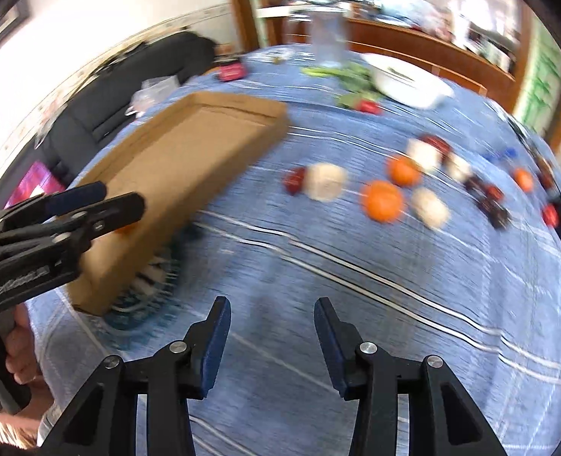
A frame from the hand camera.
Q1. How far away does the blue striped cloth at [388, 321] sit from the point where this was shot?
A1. Approximately 143 millimetres.

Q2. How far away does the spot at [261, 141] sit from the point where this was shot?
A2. Approximately 234 millimetres.

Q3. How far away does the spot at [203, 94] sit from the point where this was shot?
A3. Approximately 316 millimetres.

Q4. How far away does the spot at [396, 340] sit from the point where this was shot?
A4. Approximately 134 millimetres.

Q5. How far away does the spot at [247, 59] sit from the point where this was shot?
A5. Approximately 490 millimetres.

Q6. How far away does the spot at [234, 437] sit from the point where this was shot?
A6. Approximately 106 millimetres.

